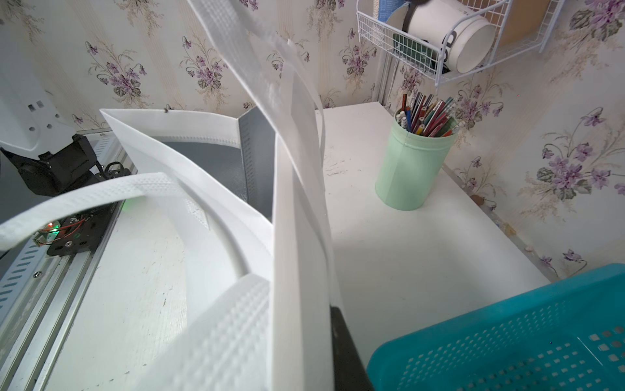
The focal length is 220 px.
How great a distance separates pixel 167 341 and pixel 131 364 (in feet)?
0.137

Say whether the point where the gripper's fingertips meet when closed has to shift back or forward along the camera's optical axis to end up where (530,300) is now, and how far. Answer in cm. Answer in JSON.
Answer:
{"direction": "forward", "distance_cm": 12.6}

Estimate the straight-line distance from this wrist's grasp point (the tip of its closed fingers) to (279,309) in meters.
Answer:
0.047

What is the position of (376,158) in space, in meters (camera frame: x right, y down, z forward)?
(0.153, -0.082, 0.543)

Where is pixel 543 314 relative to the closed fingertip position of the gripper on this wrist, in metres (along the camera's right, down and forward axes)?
(0.250, 0.073, 0.145)

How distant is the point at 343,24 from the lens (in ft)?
2.009

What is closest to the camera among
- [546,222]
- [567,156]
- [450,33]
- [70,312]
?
[450,33]

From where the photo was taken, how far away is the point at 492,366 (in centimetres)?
27.0

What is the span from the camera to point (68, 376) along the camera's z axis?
0.879ft

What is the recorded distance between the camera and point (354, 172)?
0.509 m

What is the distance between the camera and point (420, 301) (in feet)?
1.062

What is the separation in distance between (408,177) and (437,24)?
8.53 inches

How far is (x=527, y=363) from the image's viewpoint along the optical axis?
27.4 centimetres

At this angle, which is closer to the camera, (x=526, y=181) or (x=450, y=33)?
(x=450, y=33)

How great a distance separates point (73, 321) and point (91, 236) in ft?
0.453

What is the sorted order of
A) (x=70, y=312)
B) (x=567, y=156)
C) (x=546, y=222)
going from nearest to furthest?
(x=70, y=312)
(x=567, y=156)
(x=546, y=222)

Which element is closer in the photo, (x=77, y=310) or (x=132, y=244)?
(x=77, y=310)

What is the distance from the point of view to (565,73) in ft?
1.095

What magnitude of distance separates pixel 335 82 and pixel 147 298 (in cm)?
69.3

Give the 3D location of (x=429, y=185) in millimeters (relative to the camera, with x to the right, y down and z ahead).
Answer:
(209, -15, 400)

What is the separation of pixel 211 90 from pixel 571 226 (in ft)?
2.783

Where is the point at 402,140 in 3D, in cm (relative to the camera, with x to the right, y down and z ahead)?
(14.1, -8.0, 35.5)

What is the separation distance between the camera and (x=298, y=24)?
588mm

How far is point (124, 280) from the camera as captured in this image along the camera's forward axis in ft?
1.139

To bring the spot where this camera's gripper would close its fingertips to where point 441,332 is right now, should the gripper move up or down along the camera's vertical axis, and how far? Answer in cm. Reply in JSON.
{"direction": "down", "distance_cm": 6.8}

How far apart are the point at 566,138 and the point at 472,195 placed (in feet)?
0.589
